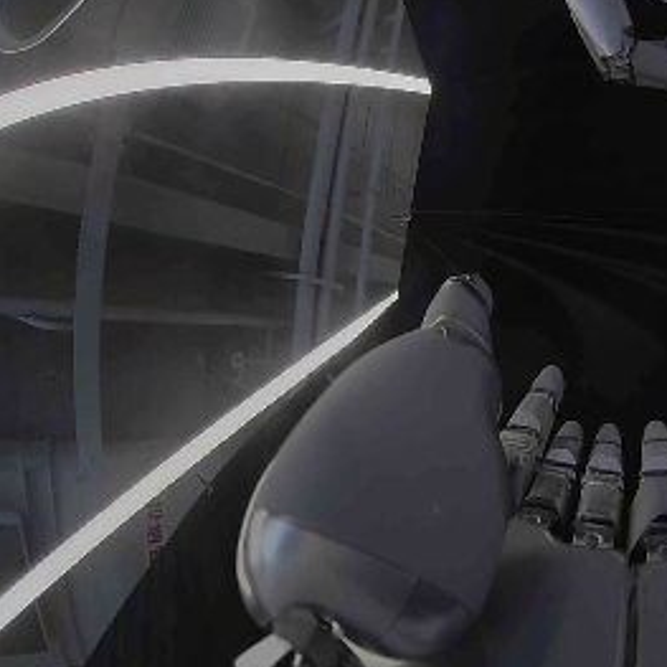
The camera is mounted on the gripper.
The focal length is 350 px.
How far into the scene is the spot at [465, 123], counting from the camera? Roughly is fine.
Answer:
1.4 metres
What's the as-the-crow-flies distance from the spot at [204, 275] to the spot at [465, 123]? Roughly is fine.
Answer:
1.7 metres
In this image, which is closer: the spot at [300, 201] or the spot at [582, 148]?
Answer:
The spot at [582, 148]
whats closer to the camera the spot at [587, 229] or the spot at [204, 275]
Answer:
The spot at [587, 229]
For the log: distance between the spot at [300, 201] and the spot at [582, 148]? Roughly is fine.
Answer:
1.8 metres
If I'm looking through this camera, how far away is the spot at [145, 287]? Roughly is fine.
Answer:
2.0 metres
